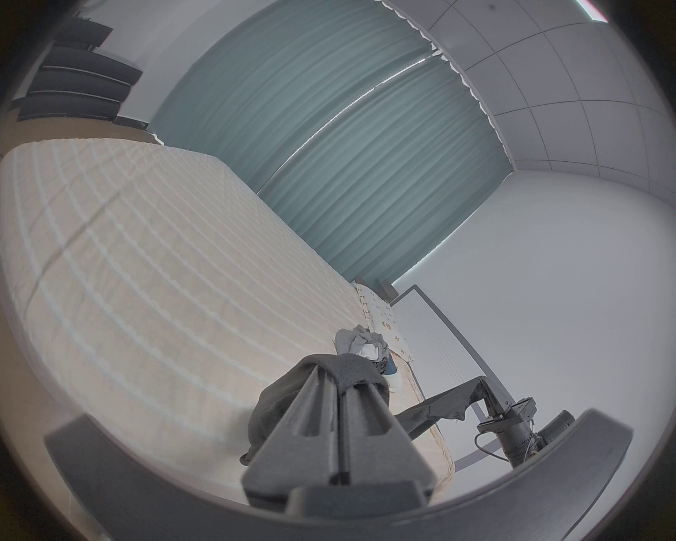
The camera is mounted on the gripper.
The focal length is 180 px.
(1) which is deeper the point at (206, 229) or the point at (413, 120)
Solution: The point at (413, 120)
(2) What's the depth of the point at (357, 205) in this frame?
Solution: 171 centimeters
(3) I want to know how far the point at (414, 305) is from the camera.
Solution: 157 centimeters
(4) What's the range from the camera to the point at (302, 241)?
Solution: 142 centimeters
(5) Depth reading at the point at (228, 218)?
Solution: 71 centimeters
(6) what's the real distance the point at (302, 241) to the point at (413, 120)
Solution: 160 centimeters
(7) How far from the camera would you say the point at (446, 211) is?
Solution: 179 centimeters
